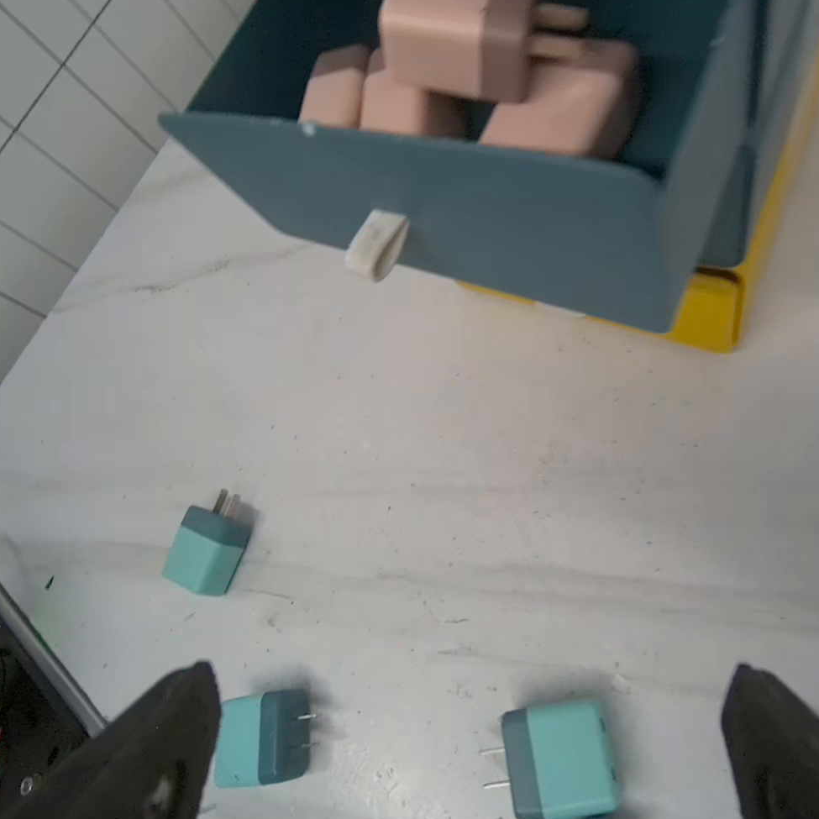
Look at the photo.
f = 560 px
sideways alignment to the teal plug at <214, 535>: Left 17 cm.
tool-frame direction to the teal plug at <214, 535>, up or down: Down.
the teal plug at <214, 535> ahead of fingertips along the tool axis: 22 cm.
